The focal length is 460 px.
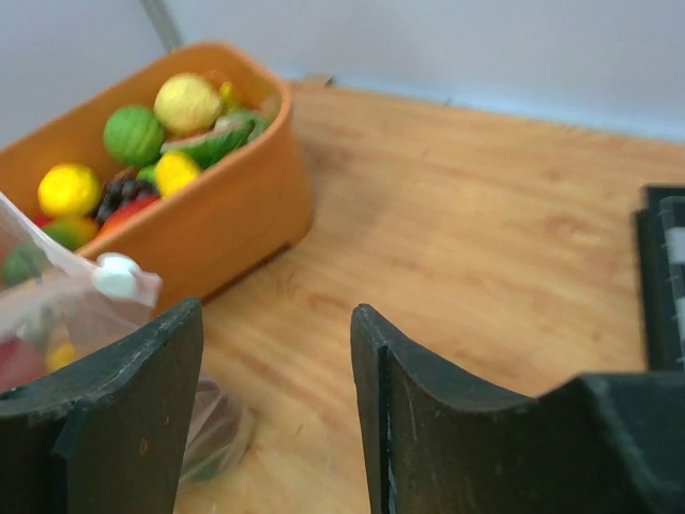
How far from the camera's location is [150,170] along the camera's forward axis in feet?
1.804

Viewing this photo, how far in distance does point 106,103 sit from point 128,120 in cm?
5.3

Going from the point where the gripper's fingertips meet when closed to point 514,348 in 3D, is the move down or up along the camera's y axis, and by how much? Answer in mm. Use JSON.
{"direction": "down", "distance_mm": 63}

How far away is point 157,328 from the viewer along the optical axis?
11.1cm

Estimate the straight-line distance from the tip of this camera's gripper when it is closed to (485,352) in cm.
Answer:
32.1

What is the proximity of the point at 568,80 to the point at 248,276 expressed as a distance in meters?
0.437

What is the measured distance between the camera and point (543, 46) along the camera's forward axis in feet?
1.791

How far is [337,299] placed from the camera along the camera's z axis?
0.488 metres

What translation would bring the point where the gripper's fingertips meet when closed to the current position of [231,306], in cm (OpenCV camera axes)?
(-10.4, 3.9, 36.2)

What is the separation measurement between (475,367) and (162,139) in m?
0.438

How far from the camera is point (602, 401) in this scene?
3.6cm

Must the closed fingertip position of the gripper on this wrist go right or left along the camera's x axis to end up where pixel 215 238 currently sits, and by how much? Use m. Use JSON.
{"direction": "left", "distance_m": 0.105}

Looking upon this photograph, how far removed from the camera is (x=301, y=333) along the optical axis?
18.59 inches

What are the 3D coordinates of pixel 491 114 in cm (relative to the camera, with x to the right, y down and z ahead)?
(19.3, -18.7, 62.0)

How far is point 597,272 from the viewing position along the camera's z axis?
1.481ft

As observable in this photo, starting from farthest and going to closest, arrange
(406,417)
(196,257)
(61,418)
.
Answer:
1. (196,257)
2. (406,417)
3. (61,418)

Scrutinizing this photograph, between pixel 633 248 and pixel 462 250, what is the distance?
0.152 m

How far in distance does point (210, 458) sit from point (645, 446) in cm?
41.4

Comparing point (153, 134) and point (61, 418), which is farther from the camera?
point (153, 134)

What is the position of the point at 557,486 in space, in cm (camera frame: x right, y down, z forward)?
(1.8, 2.0, 4.1)

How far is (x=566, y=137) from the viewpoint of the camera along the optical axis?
56.7cm

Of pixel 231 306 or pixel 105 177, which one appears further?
pixel 105 177

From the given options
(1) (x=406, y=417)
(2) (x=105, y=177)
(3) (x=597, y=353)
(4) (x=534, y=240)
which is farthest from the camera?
(2) (x=105, y=177)

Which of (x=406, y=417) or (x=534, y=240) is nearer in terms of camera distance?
(x=406, y=417)

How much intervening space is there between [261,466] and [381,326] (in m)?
0.335

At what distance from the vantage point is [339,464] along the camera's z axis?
387 millimetres

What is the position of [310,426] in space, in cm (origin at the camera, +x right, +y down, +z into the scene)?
(-2.9, 15.2, 41.1)
